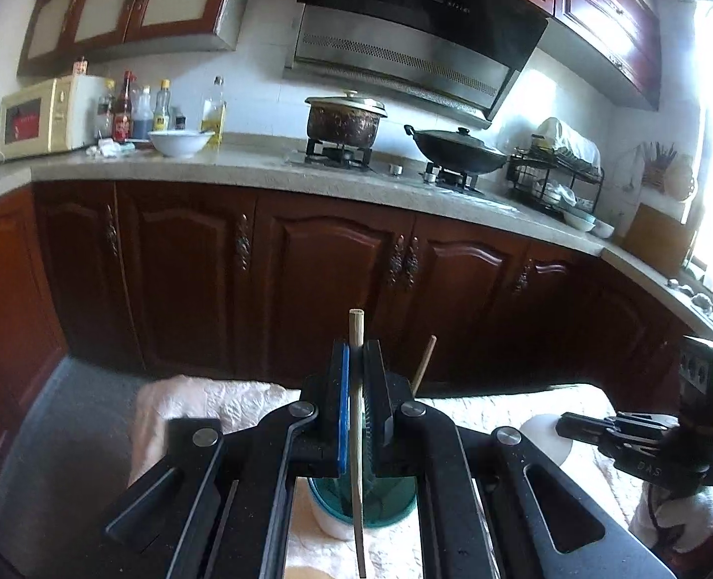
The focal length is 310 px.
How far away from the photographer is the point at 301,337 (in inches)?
34.79

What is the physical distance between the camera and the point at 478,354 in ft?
3.39

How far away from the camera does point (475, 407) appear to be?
17.21 inches

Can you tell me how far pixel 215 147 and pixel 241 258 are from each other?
40.8 centimetres

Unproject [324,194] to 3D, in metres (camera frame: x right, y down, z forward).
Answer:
(-0.074, -0.217, 0.687)

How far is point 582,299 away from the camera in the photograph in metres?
0.98

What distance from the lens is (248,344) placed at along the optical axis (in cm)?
87.0

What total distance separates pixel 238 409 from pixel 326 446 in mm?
344

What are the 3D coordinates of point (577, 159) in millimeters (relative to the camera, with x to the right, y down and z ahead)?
(992, -569, 1032)

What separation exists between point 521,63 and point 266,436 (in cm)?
133.9

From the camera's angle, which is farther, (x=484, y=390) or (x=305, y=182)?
(x=484, y=390)

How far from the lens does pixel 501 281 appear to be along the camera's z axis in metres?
0.89

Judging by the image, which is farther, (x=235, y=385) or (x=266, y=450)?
(x=235, y=385)

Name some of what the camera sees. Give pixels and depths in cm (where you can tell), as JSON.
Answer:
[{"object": "pale chopstick", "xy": [358, 490]}, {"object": "white spoon", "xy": [540, 437]}, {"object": "cup", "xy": [337, 521], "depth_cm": 21.9}]

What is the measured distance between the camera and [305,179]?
0.65 m

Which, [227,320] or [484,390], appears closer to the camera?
[227,320]

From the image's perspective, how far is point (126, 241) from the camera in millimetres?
651

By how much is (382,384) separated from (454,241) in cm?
76.0
